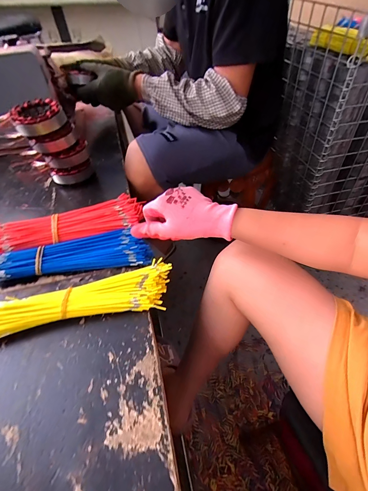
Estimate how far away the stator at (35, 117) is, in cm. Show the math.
Endpoints: (14, 125), (62, 108)
Actual span ≈ 9.8 cm
Span in the image = √((62 − 14)² + (125 − 108)²) = 51 px
Focal length ≈ 260 px
Depth = focal length × actual span / span in the image = 260 × 9.8 / 51 = 50.0 cm
